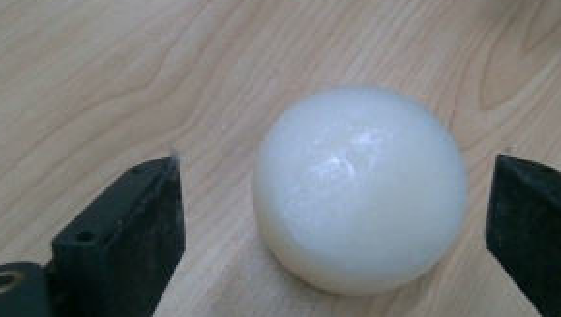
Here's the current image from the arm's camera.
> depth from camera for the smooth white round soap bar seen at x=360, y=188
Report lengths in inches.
roughly 4.6 inches
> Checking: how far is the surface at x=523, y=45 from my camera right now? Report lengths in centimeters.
roughly 18.4 centimeters
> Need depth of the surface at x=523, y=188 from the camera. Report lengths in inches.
roughly 3.3 inches
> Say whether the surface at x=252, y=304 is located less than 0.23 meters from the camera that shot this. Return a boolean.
true
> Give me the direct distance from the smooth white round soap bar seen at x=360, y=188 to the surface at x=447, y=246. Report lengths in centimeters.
roughly 3.0 centimeters
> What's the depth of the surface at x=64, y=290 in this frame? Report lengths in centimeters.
roughly 6.6 centimeters
